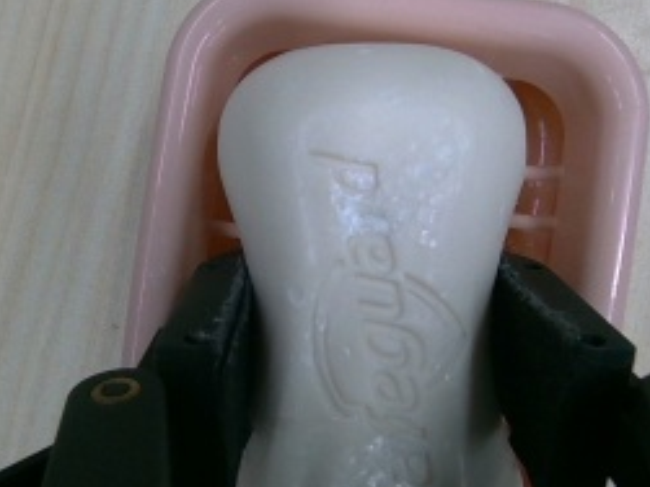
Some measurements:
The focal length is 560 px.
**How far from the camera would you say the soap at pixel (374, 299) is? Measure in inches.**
2.9 inches

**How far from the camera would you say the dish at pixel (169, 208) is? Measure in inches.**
4.0 inches

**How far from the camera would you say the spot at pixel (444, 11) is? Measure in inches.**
4.0 inches

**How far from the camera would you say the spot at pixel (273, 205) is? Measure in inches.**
3.0 inches

